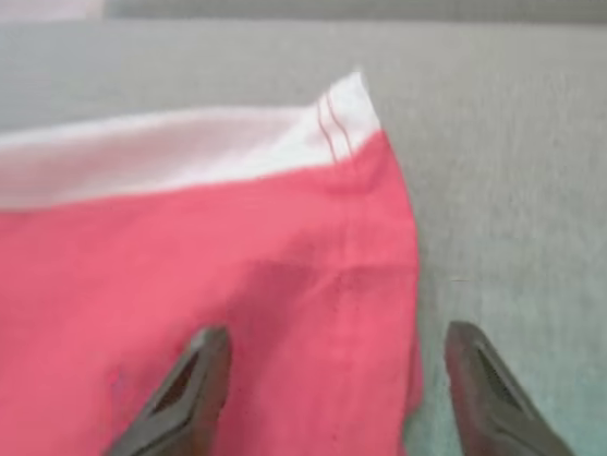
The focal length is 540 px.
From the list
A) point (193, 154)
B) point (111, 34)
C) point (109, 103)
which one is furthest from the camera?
point (111, 34)

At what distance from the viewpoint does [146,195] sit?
16.4cm

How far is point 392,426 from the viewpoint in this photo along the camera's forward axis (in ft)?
0.34

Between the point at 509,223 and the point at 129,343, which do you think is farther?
the point at 509,223

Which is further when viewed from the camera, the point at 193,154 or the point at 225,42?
the point at 225,42

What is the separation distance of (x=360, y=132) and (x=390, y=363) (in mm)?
75

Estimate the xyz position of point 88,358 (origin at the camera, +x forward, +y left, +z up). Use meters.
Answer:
(0.119, 0.048, -0.029)

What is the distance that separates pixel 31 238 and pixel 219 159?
5.8cm

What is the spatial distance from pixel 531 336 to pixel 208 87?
0.17 meters

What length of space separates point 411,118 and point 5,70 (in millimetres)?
218

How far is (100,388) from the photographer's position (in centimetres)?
11.2

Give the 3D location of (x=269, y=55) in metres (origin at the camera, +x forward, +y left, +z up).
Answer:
(0.261, 0.015, 0.079)

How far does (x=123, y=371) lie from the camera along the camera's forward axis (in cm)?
11.3

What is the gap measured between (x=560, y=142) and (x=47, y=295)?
16.1 centimetres

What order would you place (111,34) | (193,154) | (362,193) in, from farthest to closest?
(111,34), (193,154), (362,193)

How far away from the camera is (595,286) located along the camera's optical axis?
5.13 inches

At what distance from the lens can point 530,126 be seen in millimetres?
186

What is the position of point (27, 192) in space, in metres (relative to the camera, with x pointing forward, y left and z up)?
(0.167, 0.082, 0.010)

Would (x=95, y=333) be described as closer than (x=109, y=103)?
Yes

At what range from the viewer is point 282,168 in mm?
161

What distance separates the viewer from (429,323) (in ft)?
0.43

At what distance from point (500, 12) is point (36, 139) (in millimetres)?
359

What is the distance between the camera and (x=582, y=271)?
13.5 cm
